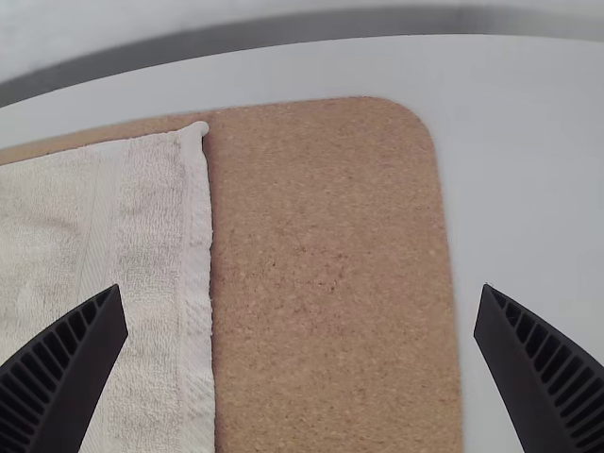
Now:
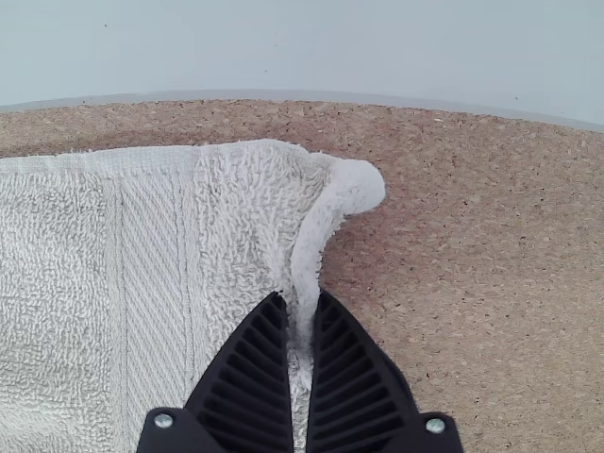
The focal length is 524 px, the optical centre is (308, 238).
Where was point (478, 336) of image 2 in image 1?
[231, 187]
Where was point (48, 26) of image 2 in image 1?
[79, 102]
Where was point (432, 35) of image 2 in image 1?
[224, 83]
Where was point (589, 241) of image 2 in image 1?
[290, 145]
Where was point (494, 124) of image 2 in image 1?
[244, 109]
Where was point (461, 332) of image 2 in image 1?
[223, 186]
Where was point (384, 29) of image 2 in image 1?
[205, 85]
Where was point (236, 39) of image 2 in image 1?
[150, 99]
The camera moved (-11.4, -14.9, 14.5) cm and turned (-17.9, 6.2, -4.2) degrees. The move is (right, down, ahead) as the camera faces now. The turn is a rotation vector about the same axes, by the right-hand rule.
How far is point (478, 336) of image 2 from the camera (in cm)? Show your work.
Same point in image 1: (231, 187)
Lens distortion: too large to triangulate
Depth ≈ 12.5 cm
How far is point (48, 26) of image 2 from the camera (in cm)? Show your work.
Same point in image 1: (79, 102)
Lens distortion: too large to triangulate
Depth ≈ 13.7 cm
